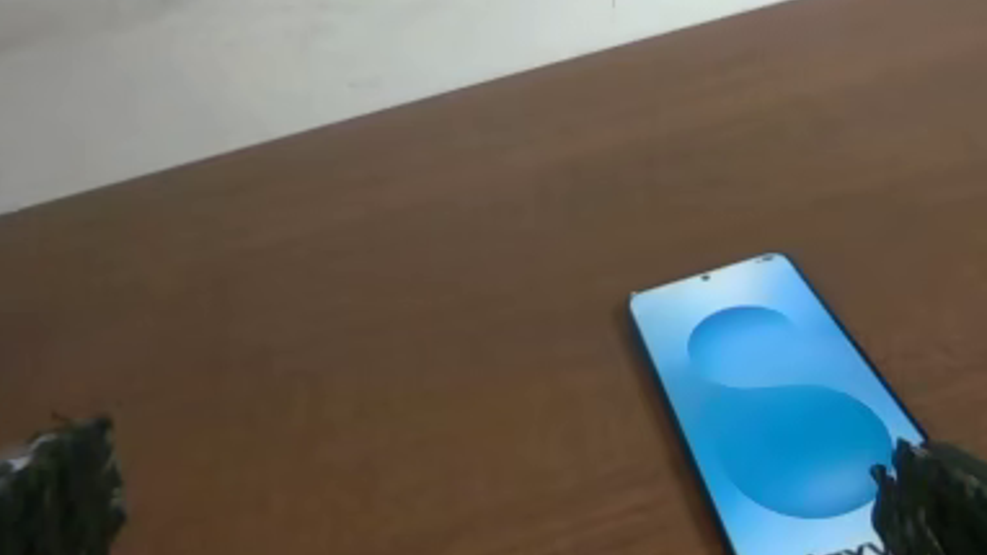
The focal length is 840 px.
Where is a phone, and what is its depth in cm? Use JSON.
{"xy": [791, 416], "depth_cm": 30.0}
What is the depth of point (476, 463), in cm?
32.3
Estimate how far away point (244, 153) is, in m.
0.630
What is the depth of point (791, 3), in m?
0.620
